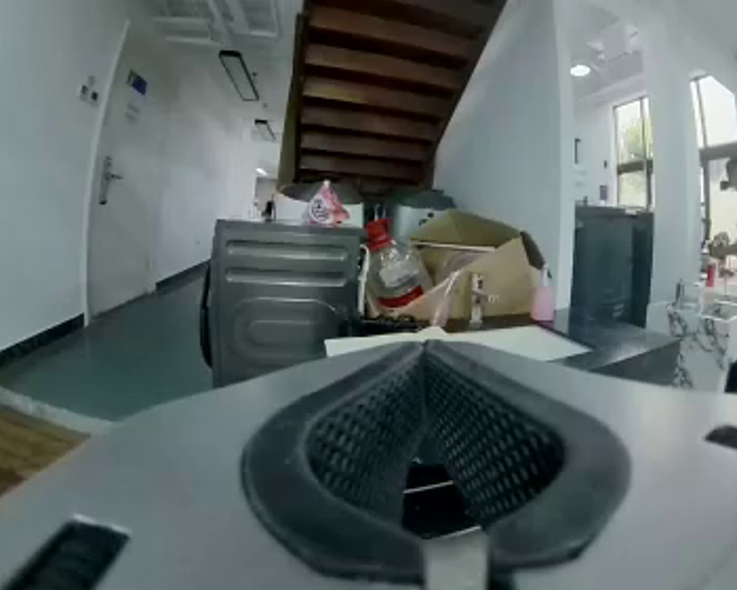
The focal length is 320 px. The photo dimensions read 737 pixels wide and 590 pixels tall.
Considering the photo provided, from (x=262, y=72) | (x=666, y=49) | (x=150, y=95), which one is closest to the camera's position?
(x=666, y=49)

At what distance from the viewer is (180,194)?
3.039 meters

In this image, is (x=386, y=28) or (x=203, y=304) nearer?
(x=203, y=304)

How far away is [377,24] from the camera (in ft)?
5.017

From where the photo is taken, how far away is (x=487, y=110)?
6.223 feet

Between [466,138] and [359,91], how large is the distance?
3.123ft

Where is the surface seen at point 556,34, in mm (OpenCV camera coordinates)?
(989, -1329, 1098)

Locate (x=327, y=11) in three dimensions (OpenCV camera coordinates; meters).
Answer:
(-0.331, -1.700, 1.455)

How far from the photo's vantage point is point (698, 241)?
1.300 m

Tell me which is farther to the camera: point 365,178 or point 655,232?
point 365,178

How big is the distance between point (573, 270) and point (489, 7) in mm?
1797

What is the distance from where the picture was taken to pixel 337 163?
274.6 cm

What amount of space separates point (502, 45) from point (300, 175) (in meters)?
2.059

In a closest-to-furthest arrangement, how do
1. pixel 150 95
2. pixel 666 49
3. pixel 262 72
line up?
1. pixel 666 49
2. pixel 150 95
3. pixel 262 72

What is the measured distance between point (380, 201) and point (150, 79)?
2.149 meters

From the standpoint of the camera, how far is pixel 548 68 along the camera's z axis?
121.9cm

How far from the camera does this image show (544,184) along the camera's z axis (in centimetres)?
142.0

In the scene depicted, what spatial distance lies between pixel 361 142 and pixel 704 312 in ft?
8.953

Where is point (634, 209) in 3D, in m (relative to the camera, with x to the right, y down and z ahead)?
(1.652, -0.428, 1.514)

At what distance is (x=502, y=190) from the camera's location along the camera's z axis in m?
1.823

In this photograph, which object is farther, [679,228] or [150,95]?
[150,95]

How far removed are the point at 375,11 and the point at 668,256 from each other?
2.435 metres

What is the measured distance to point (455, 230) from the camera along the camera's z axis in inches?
60.10
